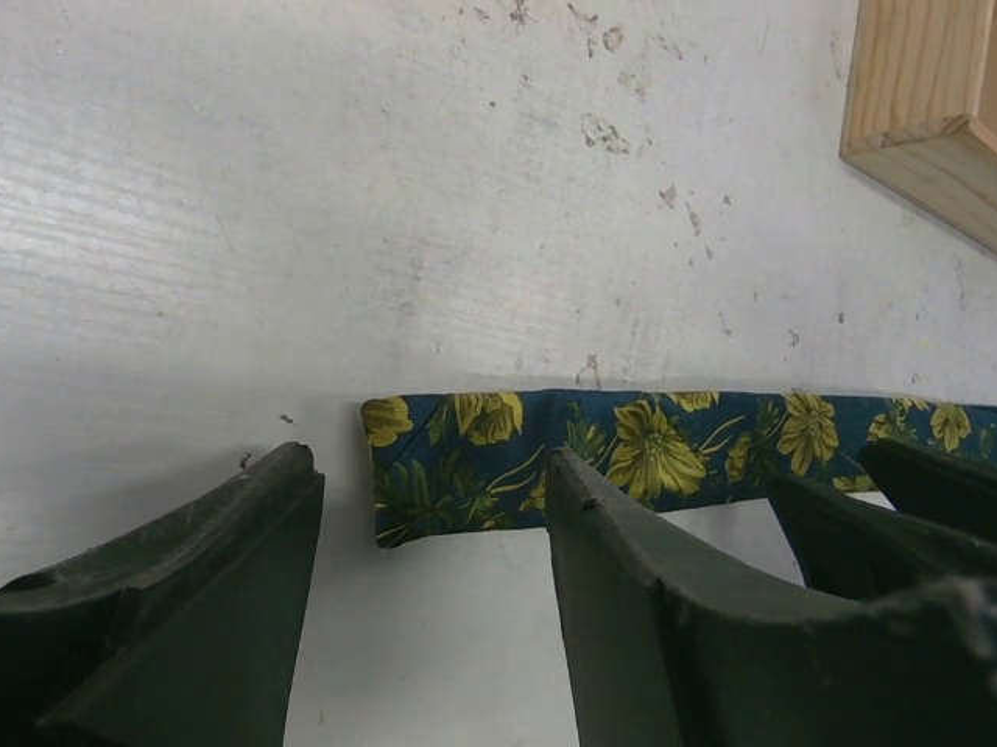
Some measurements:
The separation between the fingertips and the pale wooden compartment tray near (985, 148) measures 269 millimeters.
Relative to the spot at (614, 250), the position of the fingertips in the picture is lower.
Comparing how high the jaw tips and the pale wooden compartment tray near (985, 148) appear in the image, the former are lower.
